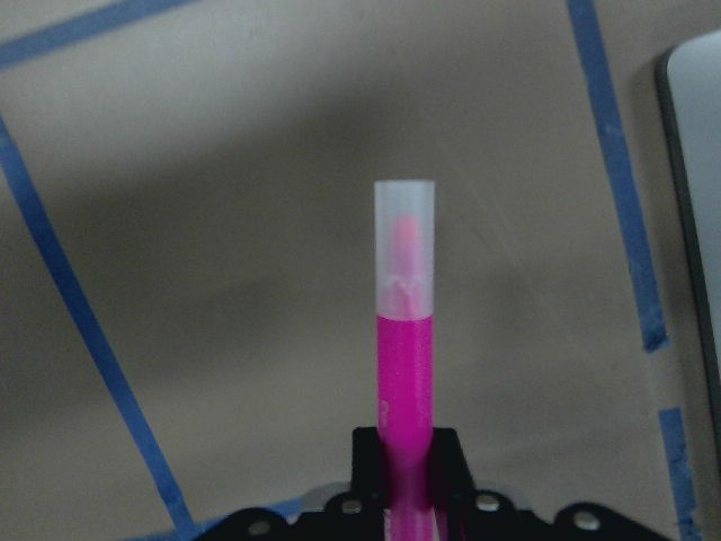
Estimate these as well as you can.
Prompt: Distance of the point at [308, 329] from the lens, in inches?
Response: 9.2 inches

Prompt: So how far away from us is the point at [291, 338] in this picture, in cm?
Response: 23.5 centimeters

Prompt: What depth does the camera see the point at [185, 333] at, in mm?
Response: 236 millimeters

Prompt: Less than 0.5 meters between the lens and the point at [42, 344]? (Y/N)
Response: Y

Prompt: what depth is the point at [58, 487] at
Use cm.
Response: 25.9 centimeters

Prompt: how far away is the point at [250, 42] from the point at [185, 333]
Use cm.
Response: 12.7 centimeters

